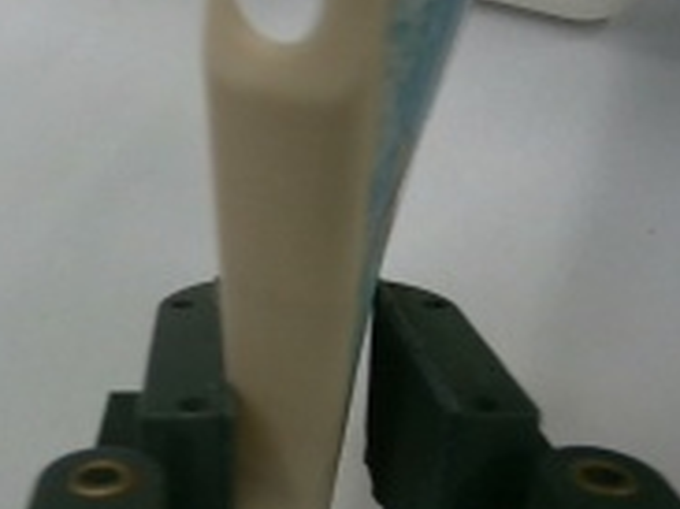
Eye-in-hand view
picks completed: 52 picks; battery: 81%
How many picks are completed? 52 picks have been completed.
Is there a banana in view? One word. No
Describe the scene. A dark two-fingered gripper is around a long, flat cream object with a rounded hole near the top of the picture and a blue side. Behind it is a plain, pale whitish-grey surface. Part of another light-coloured object shows at the upper right edge.
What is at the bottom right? A black gripper finger
Depth reading at the flat cream plastic handle at x=291, y=221? Answer in meters. Leave out the unit. 0.065
